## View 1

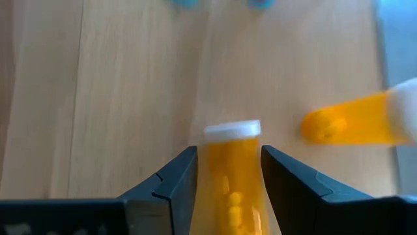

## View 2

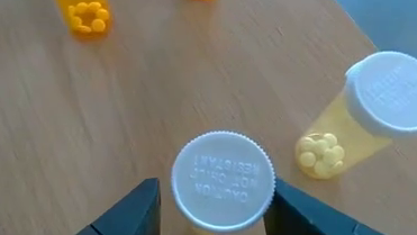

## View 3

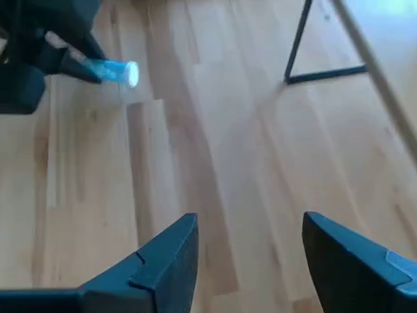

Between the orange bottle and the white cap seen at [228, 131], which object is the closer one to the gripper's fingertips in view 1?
the white cap
